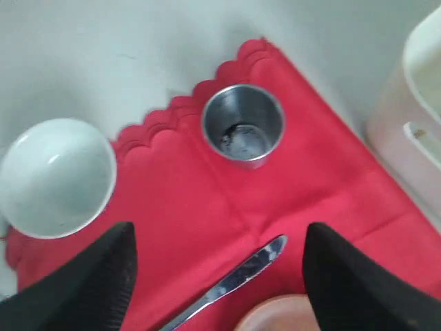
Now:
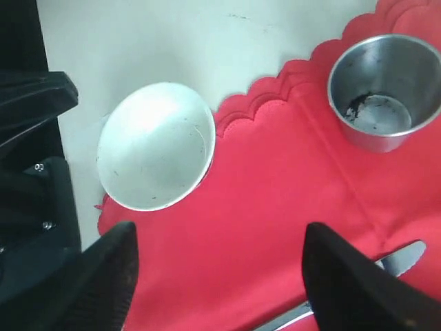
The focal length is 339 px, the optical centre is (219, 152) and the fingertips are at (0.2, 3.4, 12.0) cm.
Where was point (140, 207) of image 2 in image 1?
[48, 235]
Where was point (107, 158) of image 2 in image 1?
[8, 190]
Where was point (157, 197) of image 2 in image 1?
[65, 223]
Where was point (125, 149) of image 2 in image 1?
[27, 180]
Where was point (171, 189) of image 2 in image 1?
[79, 215]
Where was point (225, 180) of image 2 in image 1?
[129, 201]
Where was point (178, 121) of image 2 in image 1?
[78, 151]
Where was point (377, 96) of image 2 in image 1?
[244, 126]
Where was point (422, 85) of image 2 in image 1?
[270, 119]
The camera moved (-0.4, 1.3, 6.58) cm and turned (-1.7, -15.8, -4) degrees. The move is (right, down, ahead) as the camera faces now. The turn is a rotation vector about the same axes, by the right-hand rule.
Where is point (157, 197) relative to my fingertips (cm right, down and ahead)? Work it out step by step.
Same point in image 1: (65, 223)
Lens distortion: small
With the camera's turn undone = (65, 223) rotated by (1.7, 15.8, 4) degrees = (164, 200)
Parallax in x = 164 - 157 = 7 px, too small to triangulate
Depth by eye ~ 33.7 cm
Right of the camera = (x - centre x) * depth / focal length = (157 - 219) * 33.7 / 339 = -6.2 cm
Down from the camera = (y - centre y) * depth / focal length = (197 - 152) * 33.7 / 339 = 4.5 cm
Offset = (right, down, depth) - fingertips = (-6.2, 4.5, 33.7) - (0.2, 3.4, 12.0) = (-6.4, 1.1, 21.7) cm
If I closed now, would that point be between the fingertips? no
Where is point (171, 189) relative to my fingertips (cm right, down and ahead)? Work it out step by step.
Same point in image 1: (79, 215)
Lens distortion: small
With the camera's turn undone = (79, 215) rotated by (1.7, 15.8, 4) degrees = (177, 194)
Parallax in x = 177 - 171 = 6 px, too small to triangulate
Depth by eye ~ 34.9 cm
Right of the camera = (x - centre x) * depth / focal length = (171 - 219) * 34.9 / 339 = -4.9 cm
Down from the camera = (y - centre y) * depth / focal length = (189 - 152) * 34.9 / 339 = 3.8 cm
Offset = (right, down, depth) - fingertips = (-4.9, 3.8, 34.9) - (0.2, 3.4, 12.0) = (-5.1, 0.4, 22.9) cm
If I closed now, would that point be between the fingertips? no
